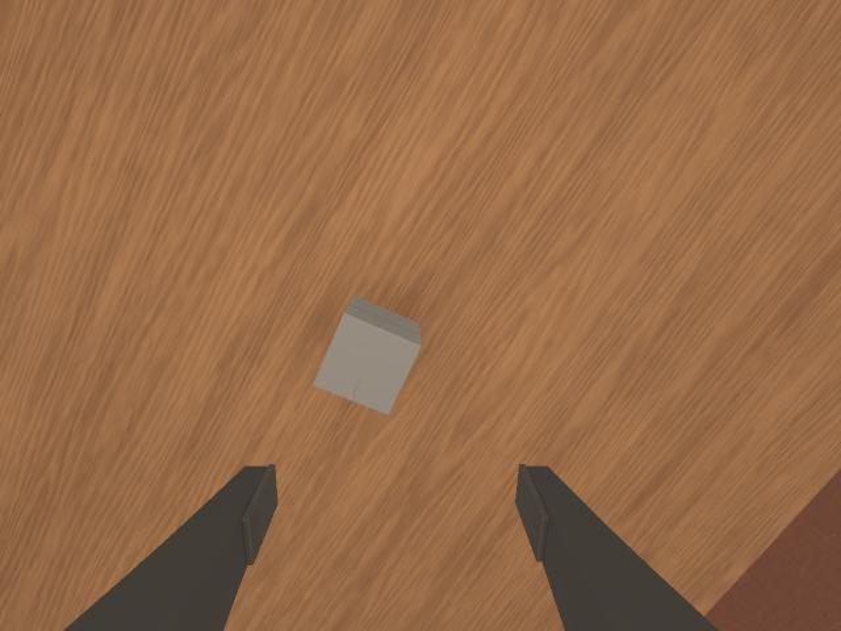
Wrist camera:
the cube lateral offset from jaws: 1.1 centimeters left
Up/down to aim the gripper at the cube (camera frame): up
Hand cam up/down from the gripper's centerline for the spot at pixel 573,29: up
sensor-to-cube distance: 16.9 centimeters
EE-frame delta to the spot at pixel 795,24: 16.4 centimeters right / 15.1 centimeters up / 8.4 centimeters forward
wrist cam up-down from the gripper axis to the spot at pixel 542,335: 1.8 centimeters up
